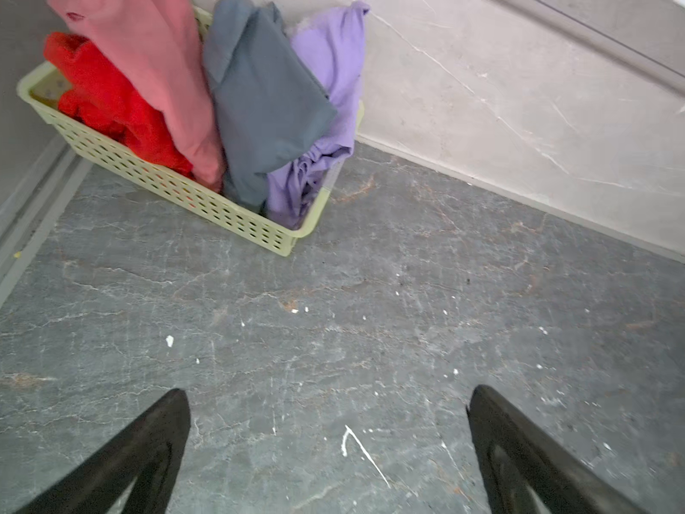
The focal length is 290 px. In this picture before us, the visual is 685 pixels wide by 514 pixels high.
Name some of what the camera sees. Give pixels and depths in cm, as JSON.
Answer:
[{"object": "lattice basket", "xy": [186, 196], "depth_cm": 30.2}]

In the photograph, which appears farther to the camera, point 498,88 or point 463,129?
point 463,129

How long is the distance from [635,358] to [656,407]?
64 mm

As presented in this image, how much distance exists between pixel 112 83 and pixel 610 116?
60.6 cm

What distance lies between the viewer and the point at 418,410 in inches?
13.45

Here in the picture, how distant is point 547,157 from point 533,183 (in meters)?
0.063

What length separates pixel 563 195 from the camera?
0.576 meters

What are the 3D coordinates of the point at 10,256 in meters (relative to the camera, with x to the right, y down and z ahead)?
(-0.331, 0.000, 0.271)

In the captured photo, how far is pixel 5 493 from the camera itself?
0.219 meters

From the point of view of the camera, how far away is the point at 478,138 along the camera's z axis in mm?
481

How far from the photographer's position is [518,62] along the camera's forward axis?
0.378 m

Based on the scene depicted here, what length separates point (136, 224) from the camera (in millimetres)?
314

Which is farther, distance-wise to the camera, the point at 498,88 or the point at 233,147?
the point at 498,88

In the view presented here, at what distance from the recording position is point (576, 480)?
5.9 cm

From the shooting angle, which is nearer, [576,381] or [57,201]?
[57,201]

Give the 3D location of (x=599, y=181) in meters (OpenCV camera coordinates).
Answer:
(0.462, -0.128, 0.534)

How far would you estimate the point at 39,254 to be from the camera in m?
0.277

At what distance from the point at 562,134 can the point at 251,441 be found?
585 mm
